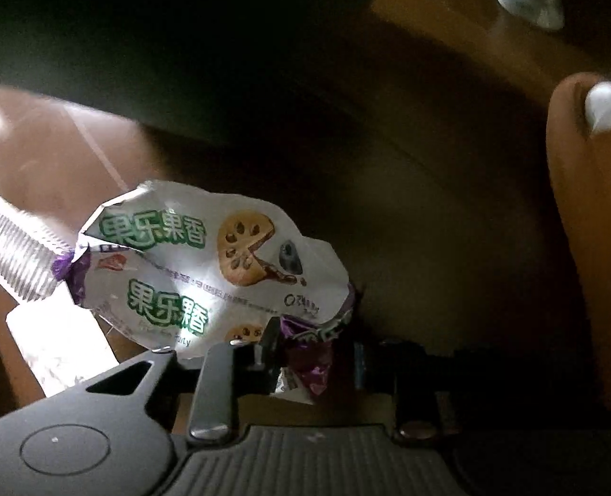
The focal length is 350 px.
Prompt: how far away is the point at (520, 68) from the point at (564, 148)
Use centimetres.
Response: Roughly 10.1 cm.

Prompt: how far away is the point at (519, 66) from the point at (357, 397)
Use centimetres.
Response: Roughly 26.5 cm.

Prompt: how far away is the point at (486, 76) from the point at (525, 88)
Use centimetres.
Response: Roughly 3.3 cm.

